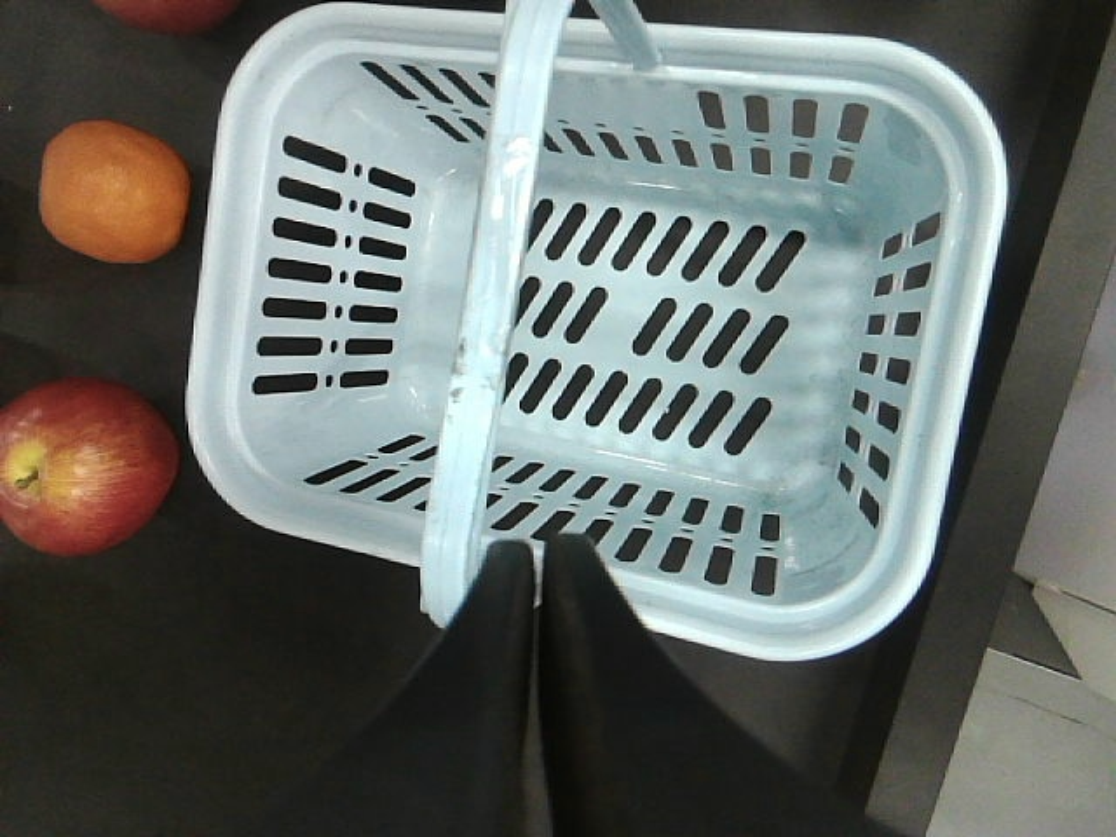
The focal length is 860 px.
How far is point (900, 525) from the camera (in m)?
0.270
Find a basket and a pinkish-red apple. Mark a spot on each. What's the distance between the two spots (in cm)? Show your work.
Basket: pixel (656, 309), depth ≈ 42.7 cm
Pinkish-red apple: pixel (88, 452), depth ≈ 44.2 cm
Difference in the image plane ≈ 29.4 cm
Depth difference = 44.2 − 42.7 = 1.5 cm
Distance = √(difference in the image plane² + depth difference²) = √(29.4² + 1.5²) = 29.4 cm
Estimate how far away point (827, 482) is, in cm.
39.5
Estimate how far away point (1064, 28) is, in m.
0.376
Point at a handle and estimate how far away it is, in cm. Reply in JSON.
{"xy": [485, 279], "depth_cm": 15.8}
